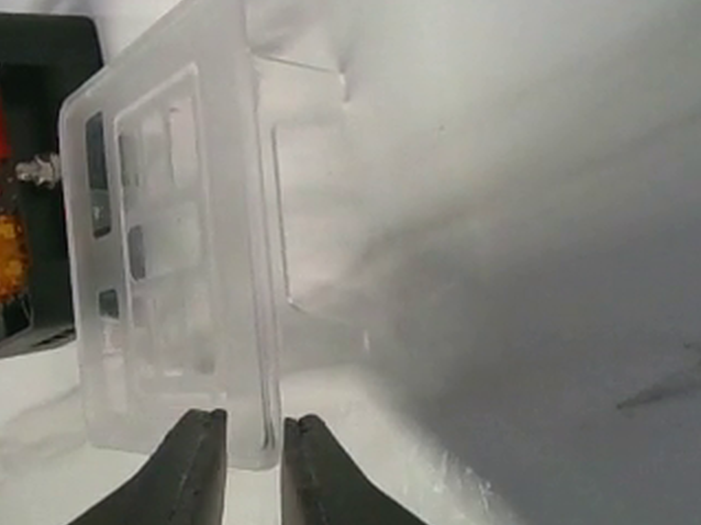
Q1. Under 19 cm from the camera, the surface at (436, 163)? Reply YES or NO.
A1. YES.

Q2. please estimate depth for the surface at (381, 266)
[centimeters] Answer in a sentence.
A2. The distance from the camera to the surface at (381, 266) is 15.3 cm.

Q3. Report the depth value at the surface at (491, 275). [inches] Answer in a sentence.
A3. The camera is separated from the surface at (491, 275) by 5.3 in.

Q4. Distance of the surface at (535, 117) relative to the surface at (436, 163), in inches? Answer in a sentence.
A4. Between the surface at (436, 163) and the surface at (535, 117), the distance is 0.8 in.

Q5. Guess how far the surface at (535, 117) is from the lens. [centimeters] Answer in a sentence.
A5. The estimated depth of the surface at (535, 117) from the camera is 12.5 cm.

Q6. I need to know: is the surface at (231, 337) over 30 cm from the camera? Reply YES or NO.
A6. NO.

